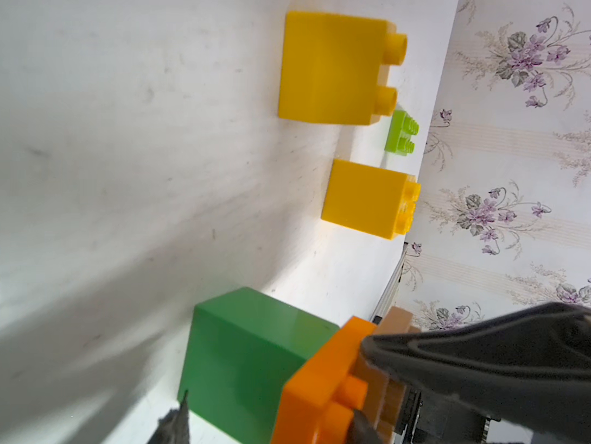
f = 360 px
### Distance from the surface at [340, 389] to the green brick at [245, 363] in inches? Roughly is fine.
1 inch

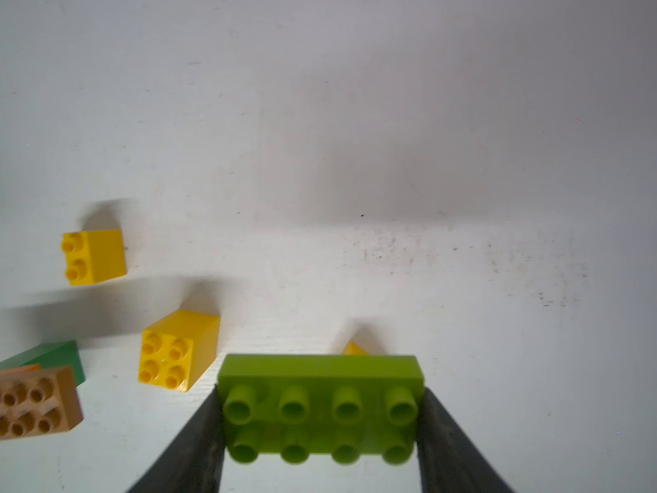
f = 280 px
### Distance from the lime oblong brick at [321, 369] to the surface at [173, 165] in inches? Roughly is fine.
7 inches

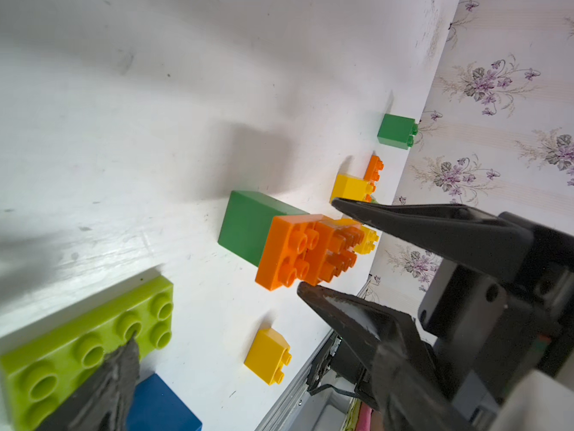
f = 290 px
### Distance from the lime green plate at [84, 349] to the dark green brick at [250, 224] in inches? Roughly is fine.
4 inches

